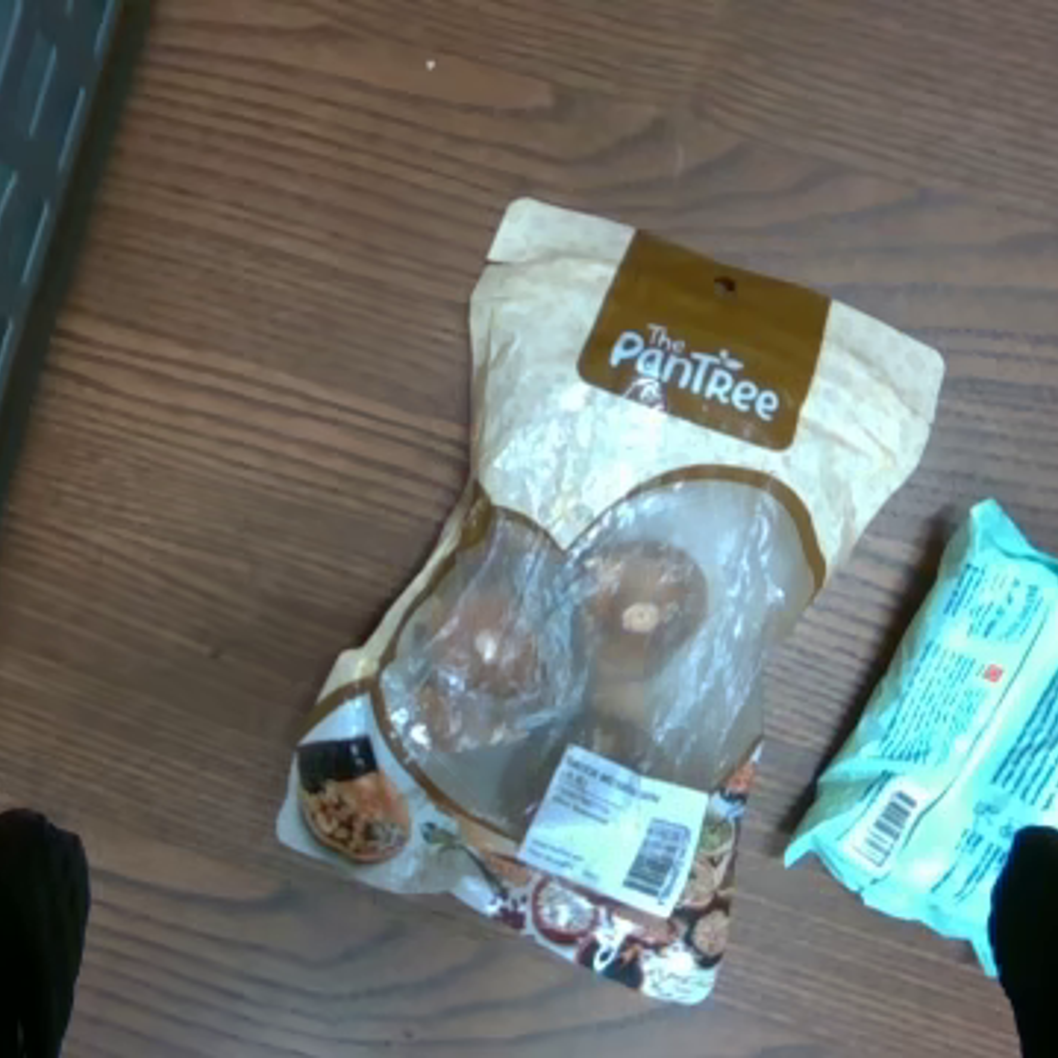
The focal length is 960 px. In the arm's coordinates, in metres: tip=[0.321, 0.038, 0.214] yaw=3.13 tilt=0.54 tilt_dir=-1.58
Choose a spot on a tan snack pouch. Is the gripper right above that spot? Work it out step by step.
Tan snack pouch: at (521, 768)
Going straight down, the gripper lands at: (526, 697)
Offset right in the image ≈ -0.002 m
Offset up in the image ≈ -0.020 m
Image right, in the arm's axes = (cos(yaw), sin(yaw)) = (cos(3.13), sin(3.13)) = (-1.000, 0.012)
Image up, in the arm's axes = (-sin(yaw), cos(yaw)) = (-0.012, -1.000)
Move = offset right × image right + offset up × image up = -0.002 × (-1.000, 0.012) + (-0.020) × (-0.012, -1.000) = (0.002, 0.020) m
Target = tip + move = (0.321, 0.038) + (0.002, 0.020) = (0.323, 0.058) m
Distance to move = √(0.002² + 0.020²) = 0.02010 m
Lined up (within 0.02 m)? 0.02010 ≥ 0.02, so no
